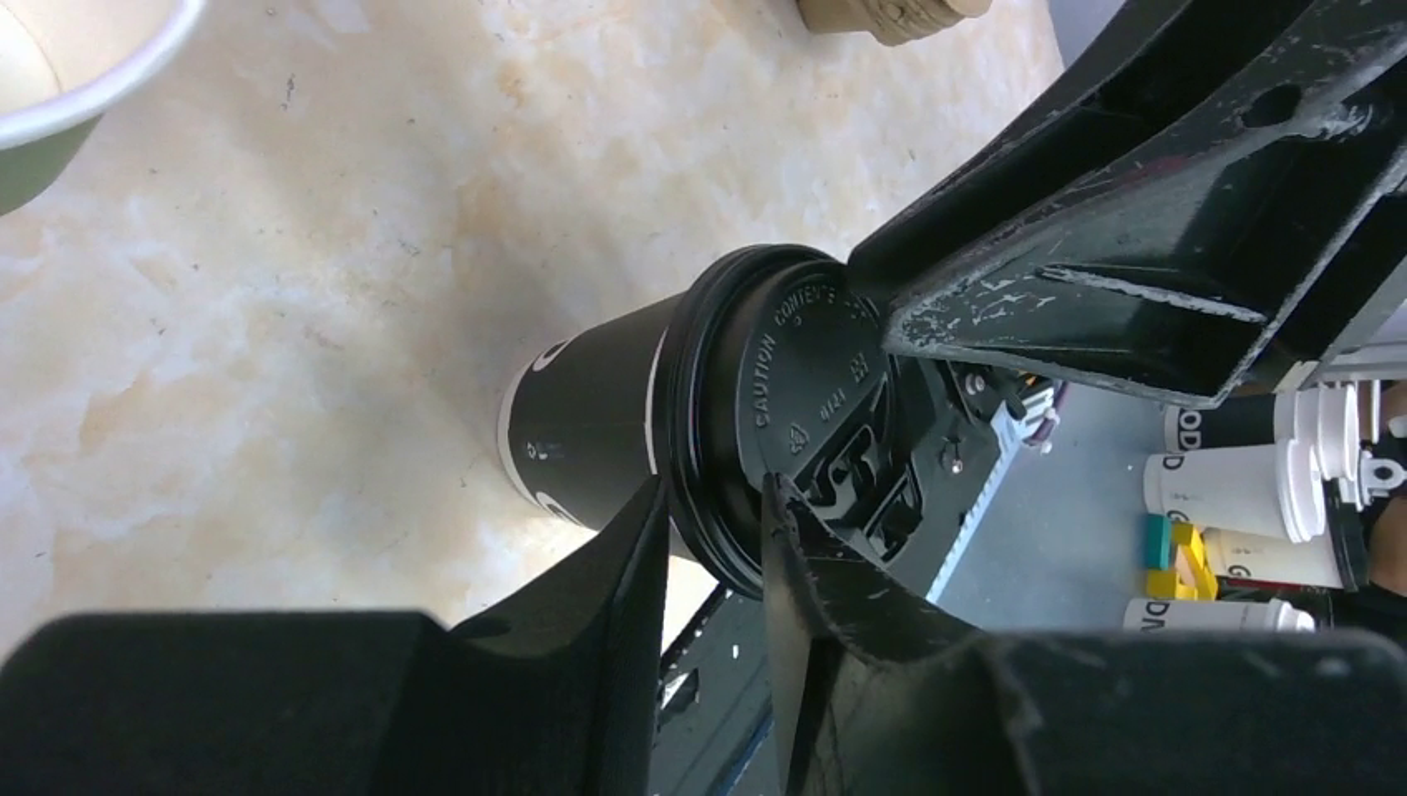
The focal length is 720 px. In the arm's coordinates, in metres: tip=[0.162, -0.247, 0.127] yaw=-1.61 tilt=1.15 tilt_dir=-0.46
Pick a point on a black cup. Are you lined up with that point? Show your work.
Black cup: pixel (720, 388)
Where the gripper would land, going straight down: (715, 491)
Offset right in the picture ~ -0.003 m
Offset up in the picture ~ 0.020 m
Picture right, in the arm's axes = (cos(yaw), sin(yaw)) = (cos(-1.61), sin(-1.61)) = (-0.039, -0.999)
Picture up, in the arm's axes = (-sin(yaw), cos(yaw)) = (0.999, -0.039)
Move = offset right * picture right + offset up * picture up = -0.003 * (-0.039, -0.999) + 0.020 * (0.999, -0.039) = (0.020, 0.002) m
Goal = tip + move = (0.162, -0.247) + (0.020, 0.002) = (0.182, -0.245) m
Distance to move = sqrt(0.020**2 + 0.002**2) = 0.02010 m
Lined up (within 0.02 m)? 0.02010 >= 0.02, so no
